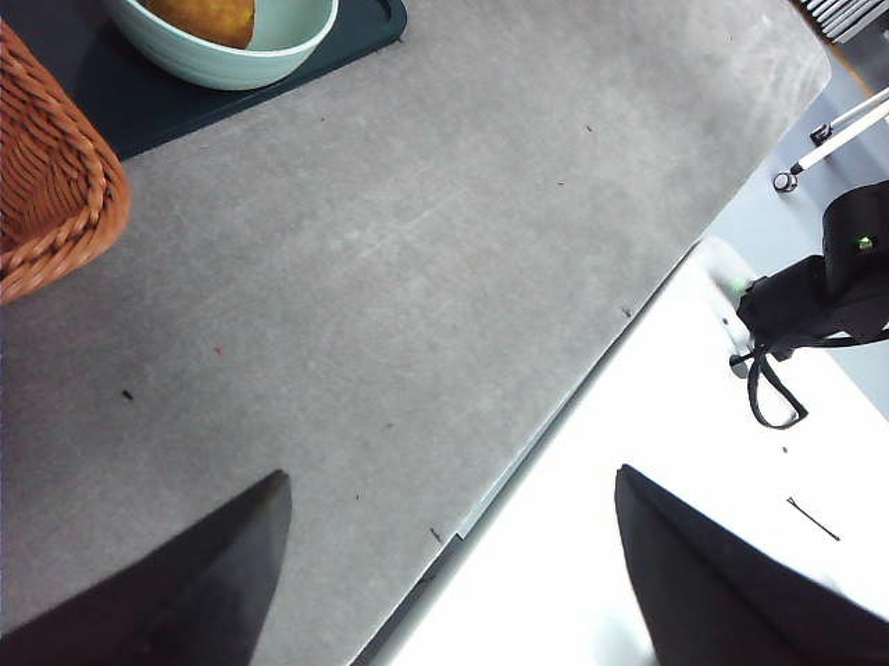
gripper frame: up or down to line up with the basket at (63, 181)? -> up
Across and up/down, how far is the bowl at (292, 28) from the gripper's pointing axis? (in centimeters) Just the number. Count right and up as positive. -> [-9.3, 10.8]
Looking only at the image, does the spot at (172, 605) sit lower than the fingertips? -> yep
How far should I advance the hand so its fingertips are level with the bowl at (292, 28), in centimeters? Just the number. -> 29.1
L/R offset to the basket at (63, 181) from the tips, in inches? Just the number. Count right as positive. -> -6.0
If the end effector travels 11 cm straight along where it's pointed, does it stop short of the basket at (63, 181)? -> yep
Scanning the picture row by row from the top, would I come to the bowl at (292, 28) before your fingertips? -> yep
